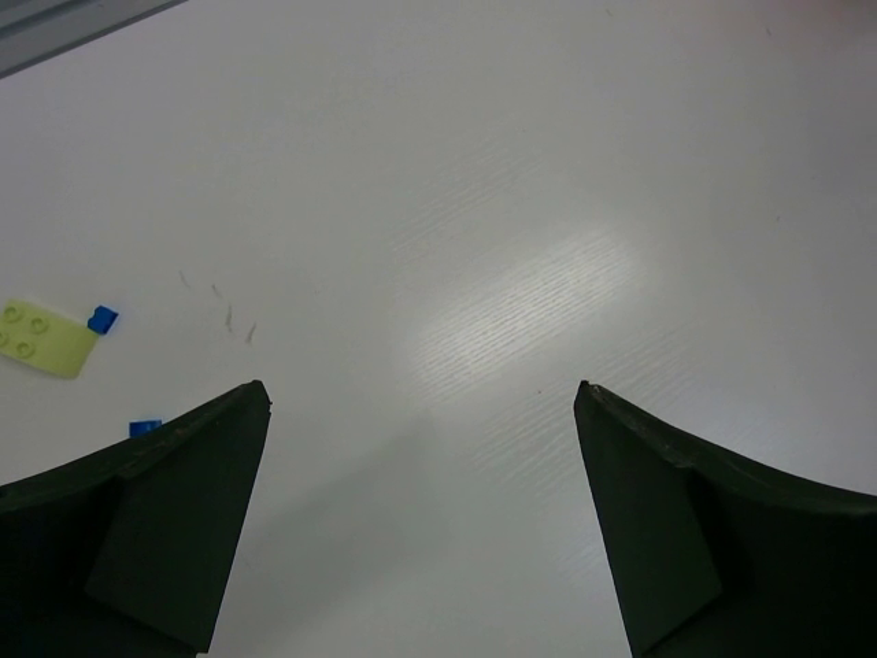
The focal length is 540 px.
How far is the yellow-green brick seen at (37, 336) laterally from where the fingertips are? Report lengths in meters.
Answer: 0.235 m to the left, more or less.
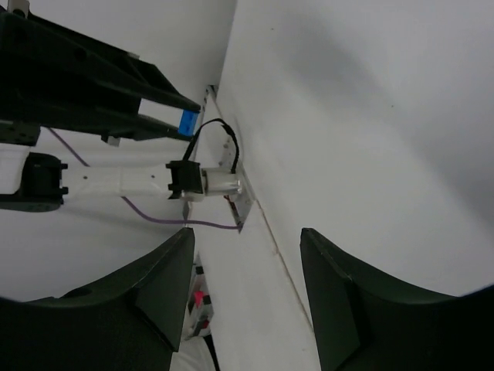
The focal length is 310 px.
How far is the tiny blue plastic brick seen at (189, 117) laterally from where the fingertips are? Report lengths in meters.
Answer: 0.039 m to the left, more or less.
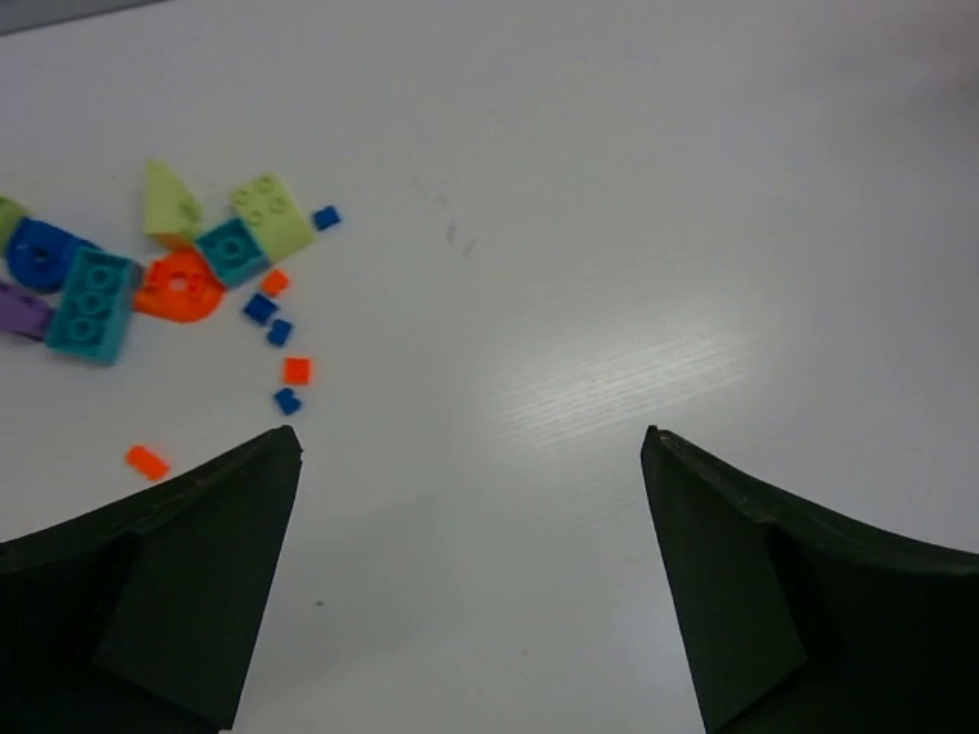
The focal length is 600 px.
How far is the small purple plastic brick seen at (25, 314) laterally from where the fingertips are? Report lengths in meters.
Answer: 0.258 m to the left, more or less.
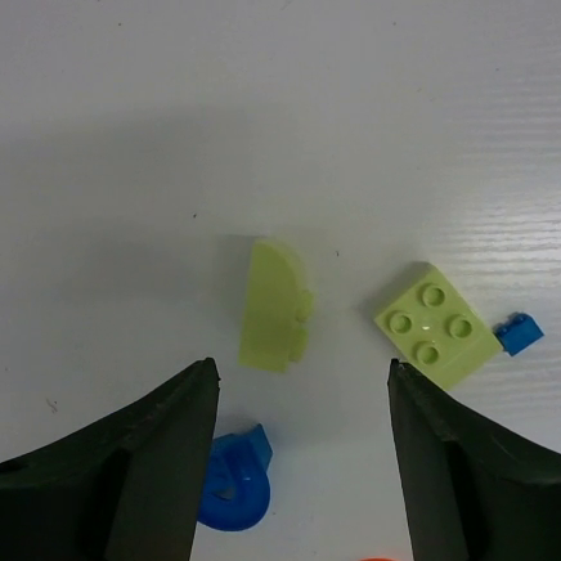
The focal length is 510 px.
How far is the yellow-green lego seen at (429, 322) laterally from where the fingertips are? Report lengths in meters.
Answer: 0.047 m to the right, more or less.
